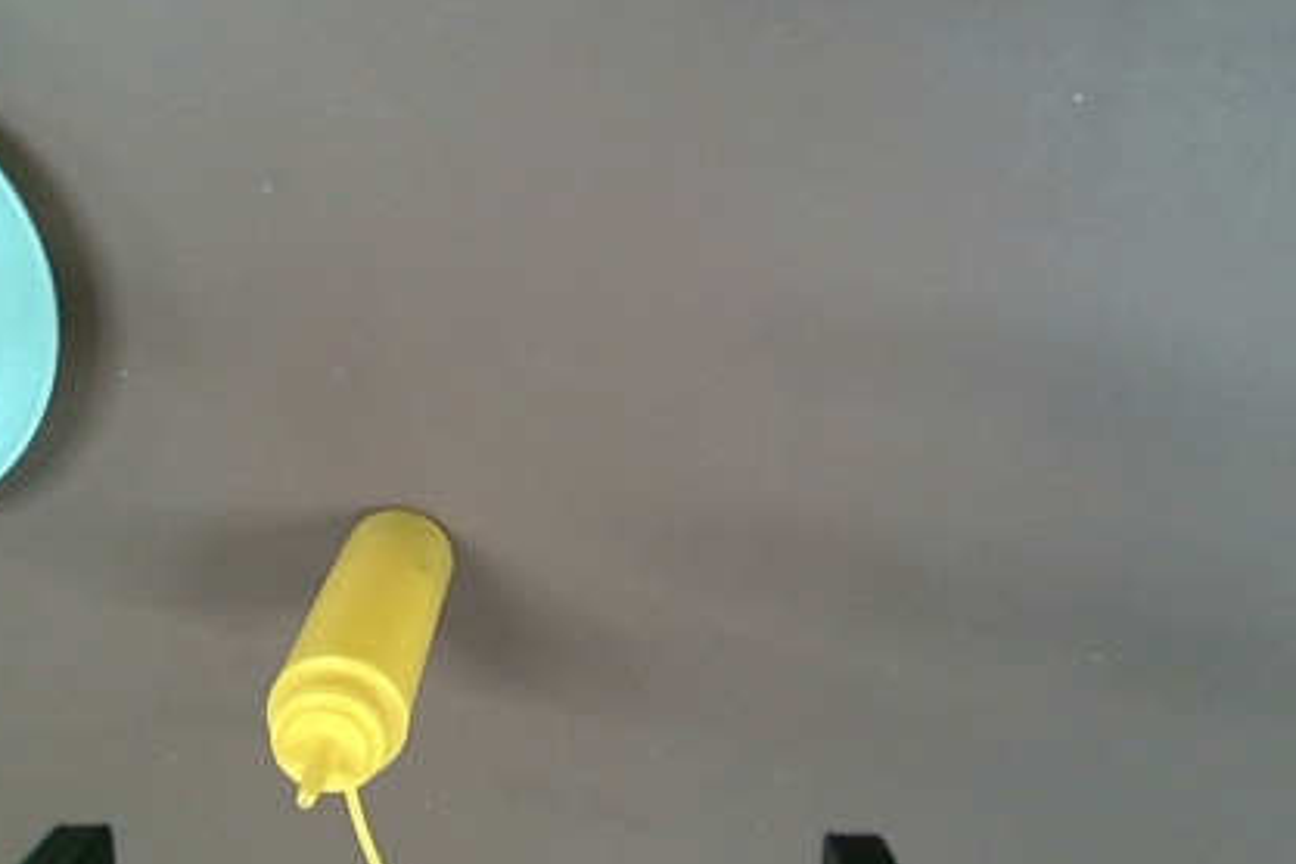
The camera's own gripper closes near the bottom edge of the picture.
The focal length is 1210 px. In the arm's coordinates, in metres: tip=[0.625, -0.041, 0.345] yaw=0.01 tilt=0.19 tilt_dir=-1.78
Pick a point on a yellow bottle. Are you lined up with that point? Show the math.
Yellow bottle: at (346, 688)
Spot straight below the gripper: (557, 315)
Offset right in the picture ≈ -0.065 m
Offset up in the picture ≈ -0.094 m
Picture right, in the arm's axes = (cos(yaw), sin(yaw)) = (cos(0.01), sin(0.01)) = (1.000, 0.010)
Picture up, in the arm's axes = (-sin(yaw), cos(yaw)) = (-0.010, 1.000)
Move = offset right · picture right + offset up · picture up = -0.065 · (1.000, 0.010) + (-0.094) · (-0.010, 1.000) = (-0.064, -0.095) m
Target = tip + move = (0.625, -0.041) + (-0.064, -0.095) = (0.561, -0.136) m
Length of the move = √((-0.064)² + (-0.095)²) = 0.115 m
Lined up (within 0.02 m)? 0.115 ≥ 0.02, so no
